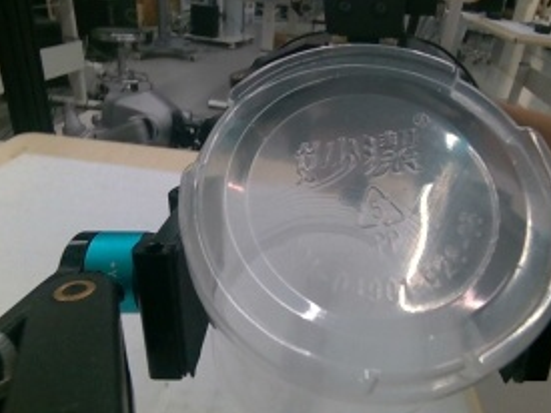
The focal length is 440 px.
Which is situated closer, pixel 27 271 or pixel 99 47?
pixel 27 271

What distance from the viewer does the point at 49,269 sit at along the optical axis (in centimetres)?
37.6

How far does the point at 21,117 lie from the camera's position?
4.295 ft

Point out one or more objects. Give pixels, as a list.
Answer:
- clear cup (371,257)

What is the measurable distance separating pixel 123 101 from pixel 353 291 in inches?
88.47

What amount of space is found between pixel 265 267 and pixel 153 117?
210.2 centimetres

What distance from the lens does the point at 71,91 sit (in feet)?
9.279

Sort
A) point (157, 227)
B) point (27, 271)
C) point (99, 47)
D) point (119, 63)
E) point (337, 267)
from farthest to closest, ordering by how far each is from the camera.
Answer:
1. point (99, 47)
2. point (119, 63)
3. point (157, 227)
4. point (27, 271)
5. point (337, 267)

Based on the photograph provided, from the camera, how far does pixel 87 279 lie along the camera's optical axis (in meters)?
0.075

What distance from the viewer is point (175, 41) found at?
4.603 m

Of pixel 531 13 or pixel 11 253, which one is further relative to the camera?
pixel 531 13

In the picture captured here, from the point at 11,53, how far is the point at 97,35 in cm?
181.9

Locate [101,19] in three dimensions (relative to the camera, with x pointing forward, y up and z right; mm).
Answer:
(3591, 1526, -1414)

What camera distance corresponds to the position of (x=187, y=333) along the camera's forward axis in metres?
0.086

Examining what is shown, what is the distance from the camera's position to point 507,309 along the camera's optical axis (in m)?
0.074

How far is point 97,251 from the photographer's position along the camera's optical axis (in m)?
0.089

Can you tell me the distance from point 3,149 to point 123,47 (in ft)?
8.318

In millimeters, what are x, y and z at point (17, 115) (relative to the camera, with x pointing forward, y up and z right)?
(1307, 268, -758)
